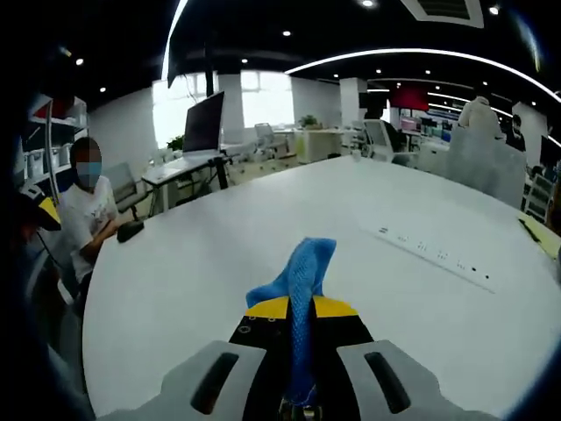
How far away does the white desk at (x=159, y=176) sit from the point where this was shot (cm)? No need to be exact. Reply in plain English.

The estimated depth of the white desk at (x=159, y=176) from the camera is 47 cm.

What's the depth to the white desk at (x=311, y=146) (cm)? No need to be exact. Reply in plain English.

In this image, the depth of the white desk at (x=311, y=146) is roughly 344 cm.

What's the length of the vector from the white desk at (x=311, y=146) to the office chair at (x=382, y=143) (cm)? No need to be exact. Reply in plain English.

Straight-line distance, the white desk at (x=311, y=146) to the office chair at (x=382, y=143): 199 cm.

